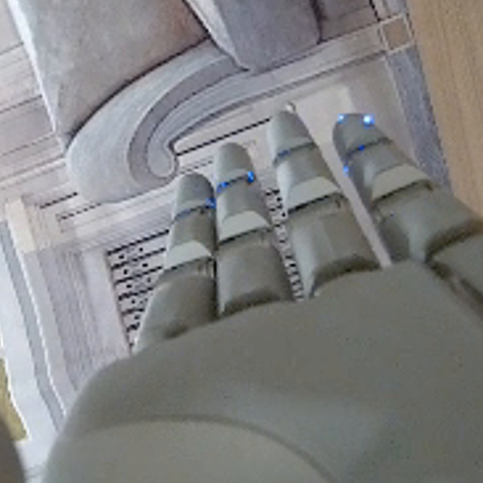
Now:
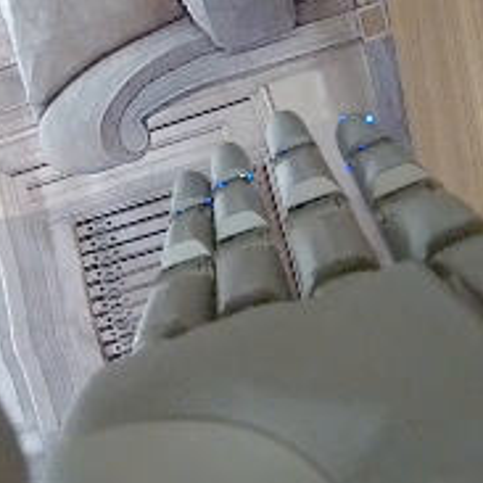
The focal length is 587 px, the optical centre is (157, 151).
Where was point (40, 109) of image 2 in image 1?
[67, 139]
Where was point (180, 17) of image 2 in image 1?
[202, 40]
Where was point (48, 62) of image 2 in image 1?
[73, 91]
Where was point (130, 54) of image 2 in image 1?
[154, 79]
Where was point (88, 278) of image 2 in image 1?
[122, 307]
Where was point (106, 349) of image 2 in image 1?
hidden
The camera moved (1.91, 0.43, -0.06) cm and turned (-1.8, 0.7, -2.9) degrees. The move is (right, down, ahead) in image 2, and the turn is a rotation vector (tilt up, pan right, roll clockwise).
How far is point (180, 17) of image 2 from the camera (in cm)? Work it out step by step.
Match in image 1: (202, 40)
Lens distortion: small, but non-square pixels can throw off triangulation
Estimated depth ≈ 53.6 cm
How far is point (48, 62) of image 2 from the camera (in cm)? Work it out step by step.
Match in image 1: (73, 91)
Lens distortion: small, but non-square pixels can throw off triangulation
Estimated depth ≈ 55.5 cm
